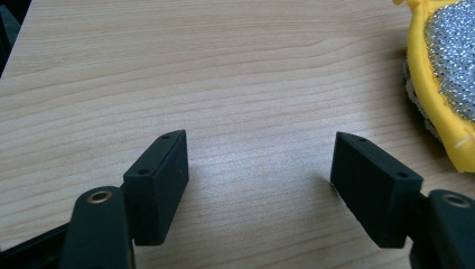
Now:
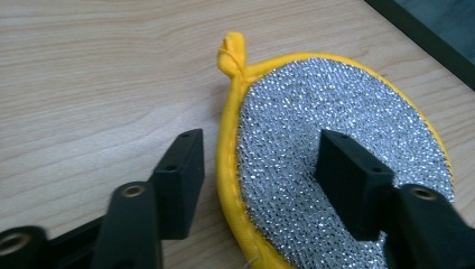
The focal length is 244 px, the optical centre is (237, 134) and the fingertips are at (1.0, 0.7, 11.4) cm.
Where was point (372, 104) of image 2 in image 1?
out of view
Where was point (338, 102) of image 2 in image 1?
out of view
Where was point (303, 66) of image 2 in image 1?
out of view
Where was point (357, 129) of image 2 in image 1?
out of view
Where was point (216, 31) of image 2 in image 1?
out of view
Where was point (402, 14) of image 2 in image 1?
out of view
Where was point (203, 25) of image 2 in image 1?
out of view
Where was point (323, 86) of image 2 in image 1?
out of view
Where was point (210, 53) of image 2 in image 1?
[367, 9]
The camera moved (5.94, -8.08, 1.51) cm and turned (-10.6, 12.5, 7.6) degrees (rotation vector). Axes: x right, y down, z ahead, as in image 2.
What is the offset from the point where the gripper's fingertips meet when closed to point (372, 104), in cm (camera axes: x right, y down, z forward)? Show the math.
Same point in image 1: out of view, so can't triangulate
Estimated depth ≈ 12.5 cm
Right of the camera = (x − centre x) × depth ÷ focal length = (372 − 237) × 12.5 ÷ 244 = 6.9 cm
Down from the camera = (y − centre y) × depth ÷ focal length = (104 − 134) × 12.5 ÷ 244 = -1.5 cm
From the fingertips = (right, down, depth) − fingertips = (6.9, -1.5, 12.5) − (1.0, 0.7, 11.4) = (5.9, -2.2, 1.1) cm
Between the fingers? no
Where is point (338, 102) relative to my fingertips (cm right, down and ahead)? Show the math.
Same point in image 1: out of view, so can't triangulate
Estimated depth ≈ 12.3 cm
Right of the camera = (x − centre x) × depth ÷ focal length = (338 − 237) × 12.3 ÷ 244 = 5.1 cm
Down from the camera = (y − centre y) × depth ÷ focal length = (102 − 134) × 12.3 ÷ 244 = -1.6 cm
From the fingertips = (right, down, depth) − fingertips = (5.1, -1.6, 12.3) − (1.0, 0.7, 11.4) = (4.1, -2.3, 0.9) cm
Between the fingers? no
